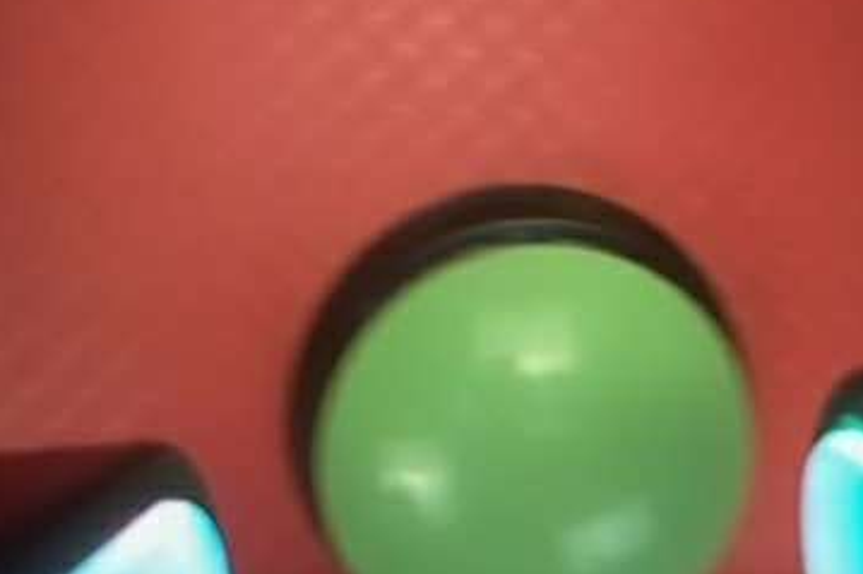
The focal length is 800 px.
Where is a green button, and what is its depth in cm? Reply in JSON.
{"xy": [525, 447], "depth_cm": 12.8}
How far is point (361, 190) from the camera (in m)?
0.156
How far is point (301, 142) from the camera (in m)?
0.154
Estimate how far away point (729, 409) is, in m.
0.135
